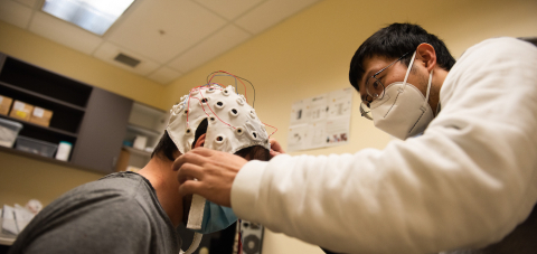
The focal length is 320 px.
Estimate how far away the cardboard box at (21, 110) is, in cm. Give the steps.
Endpoints: (12, 107), (31, 113)
True size ≈ 19.5 cm
Apparent size = √((31 − 12)² + (113 − 107)²) = 20 px
Distance = focal length × true size ÷ apparent size = 320 × 19.5 ÷ 20 = 312.0 cm
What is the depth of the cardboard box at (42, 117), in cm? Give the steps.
Endpoints: (31, 113), (51, 119)
True size ≈ 20.1 cm
Apparent size = √((51 − 31)² + (119 − 113)²) = 21 px
Distance = focal length × true size ÷ apparent size = 320 × 20.1 ÷ 21 = 306.3 cm
